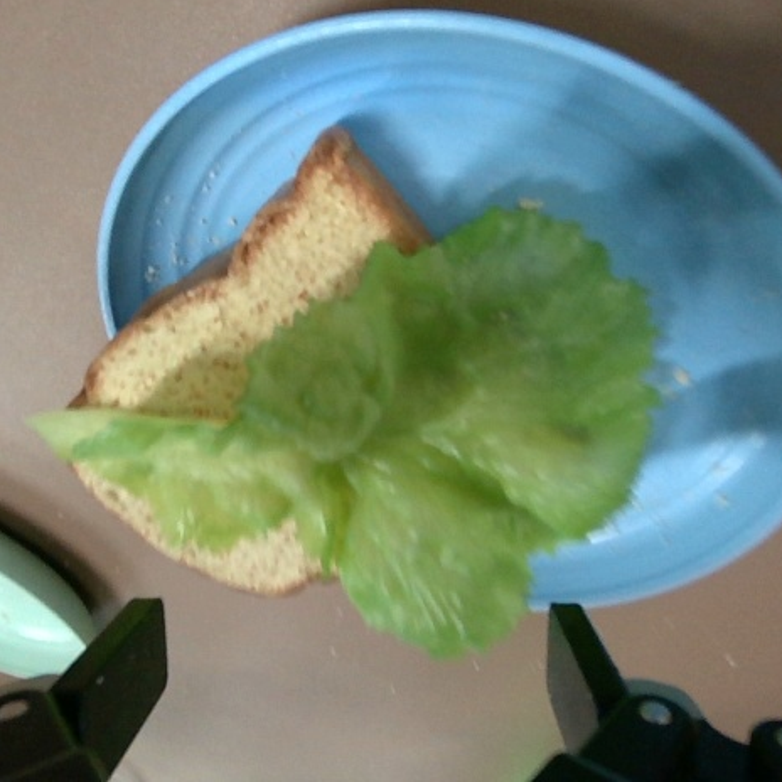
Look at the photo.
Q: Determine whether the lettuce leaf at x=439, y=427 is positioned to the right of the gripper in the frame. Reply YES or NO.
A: YES
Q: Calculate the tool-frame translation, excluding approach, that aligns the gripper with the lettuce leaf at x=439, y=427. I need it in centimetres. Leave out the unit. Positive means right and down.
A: (1.9, -4.7)
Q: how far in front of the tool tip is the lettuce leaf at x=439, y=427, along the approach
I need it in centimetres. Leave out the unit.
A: 0.9
